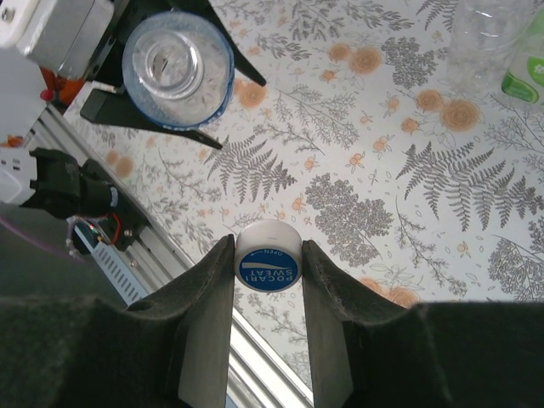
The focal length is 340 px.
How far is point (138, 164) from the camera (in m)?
0.585
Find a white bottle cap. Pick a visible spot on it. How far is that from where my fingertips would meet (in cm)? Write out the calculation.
Where the fingertips would meet: at (269, 245), depth ≈ 14.9 cm
White bottle cap: at (269, 244), depth ≈ 13.2 cm
Forward = object depth - fingertip depth = 13.2 - 14.9 = -1.7 cm
Right of the fingertips ≈ 0.0 cm
Down from the fingertips ≈ -0.3 cm
Distance = sqrt(forward^2 + right^2 + down^2) = sqrt((-1.7)^2 + 0.0^2 + (-0.3)^2) = 1.7 cm
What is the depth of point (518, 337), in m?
0.032
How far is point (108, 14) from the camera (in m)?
0.154
